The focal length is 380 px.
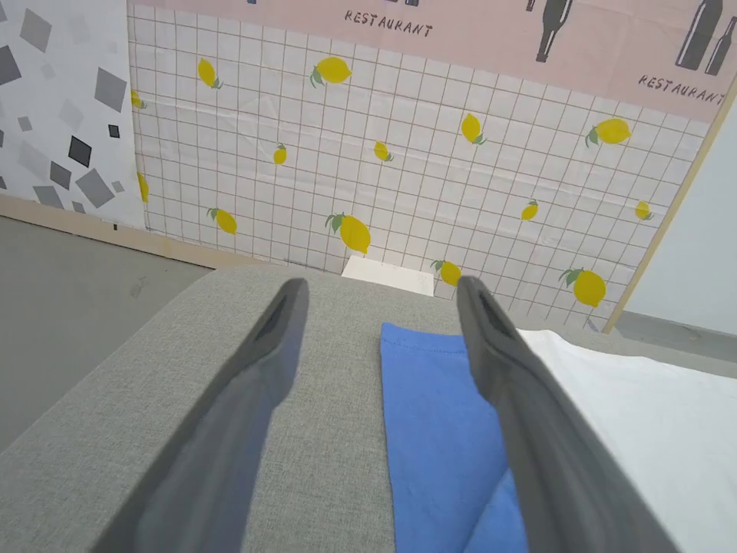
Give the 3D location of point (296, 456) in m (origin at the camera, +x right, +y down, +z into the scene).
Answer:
(-0.045, 0.113, 0.241)

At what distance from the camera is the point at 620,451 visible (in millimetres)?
278

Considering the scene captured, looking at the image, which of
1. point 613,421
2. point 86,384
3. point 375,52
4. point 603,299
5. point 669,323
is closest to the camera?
point 86,384

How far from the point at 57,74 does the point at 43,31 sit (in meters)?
0.094

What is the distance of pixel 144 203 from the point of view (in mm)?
1010

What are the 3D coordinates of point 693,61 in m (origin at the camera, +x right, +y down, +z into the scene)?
(0.624, -0.411, 0.682)

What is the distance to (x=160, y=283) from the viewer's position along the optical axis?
1.013m

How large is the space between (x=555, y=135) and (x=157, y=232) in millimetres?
1038

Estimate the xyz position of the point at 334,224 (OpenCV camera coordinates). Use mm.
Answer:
(-87, -133, 954)

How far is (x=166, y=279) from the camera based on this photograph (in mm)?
1032

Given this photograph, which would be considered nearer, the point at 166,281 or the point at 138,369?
the point at 138,369

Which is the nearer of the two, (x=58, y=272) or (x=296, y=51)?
(x=296, y=51)

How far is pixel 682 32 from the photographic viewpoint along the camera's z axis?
0.664 metres

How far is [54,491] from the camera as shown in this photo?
0.662 feet

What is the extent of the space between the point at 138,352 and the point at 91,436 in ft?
0.272

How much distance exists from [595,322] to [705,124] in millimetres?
496

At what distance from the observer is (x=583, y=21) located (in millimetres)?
683

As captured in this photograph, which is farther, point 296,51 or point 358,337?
point 296,51

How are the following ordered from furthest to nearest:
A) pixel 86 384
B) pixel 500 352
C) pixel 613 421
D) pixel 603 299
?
1. pixel 603 299
2. pixel 613 421
3. pixel 86 384
4. pixel 500 352

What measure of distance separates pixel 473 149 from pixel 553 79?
20.0 centimetres

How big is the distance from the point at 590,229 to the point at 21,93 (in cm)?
143.9

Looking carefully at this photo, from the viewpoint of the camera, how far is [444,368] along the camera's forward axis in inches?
12.91

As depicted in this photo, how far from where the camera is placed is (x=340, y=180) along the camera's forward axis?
898mm
